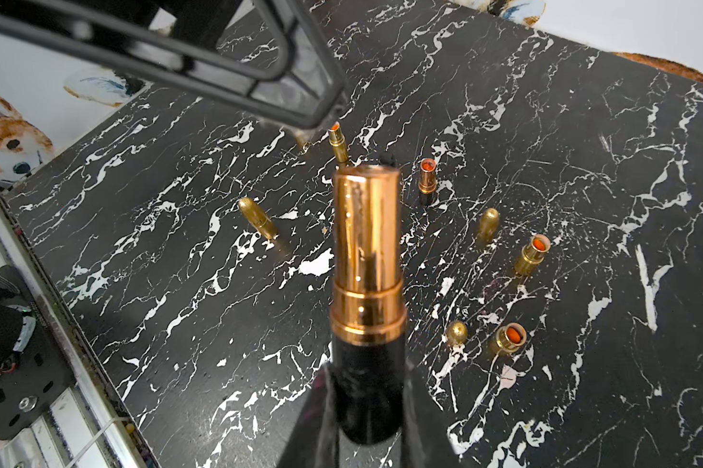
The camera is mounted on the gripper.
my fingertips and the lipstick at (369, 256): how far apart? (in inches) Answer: 1.8
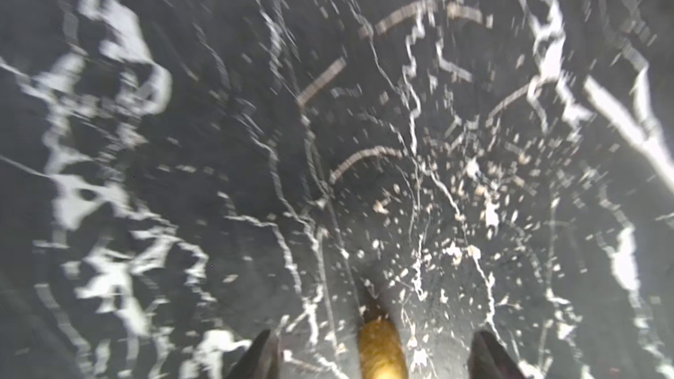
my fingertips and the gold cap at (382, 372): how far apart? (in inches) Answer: 1.5
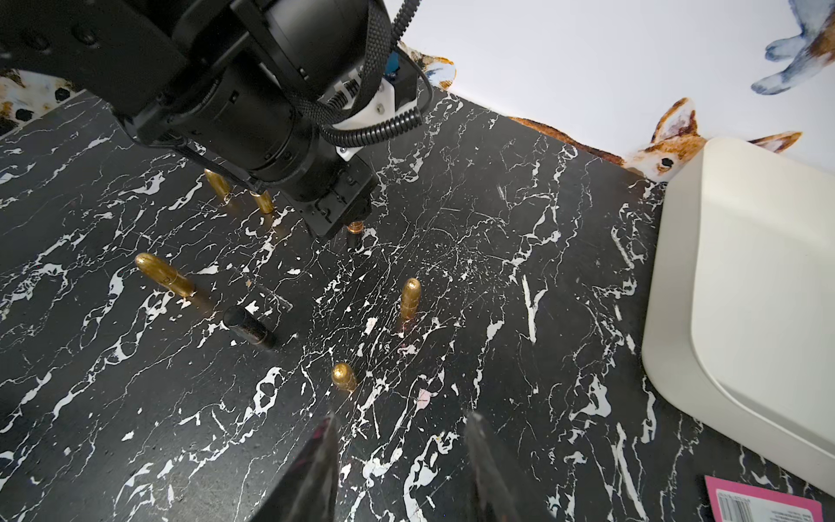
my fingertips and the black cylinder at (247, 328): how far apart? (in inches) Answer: 8.4
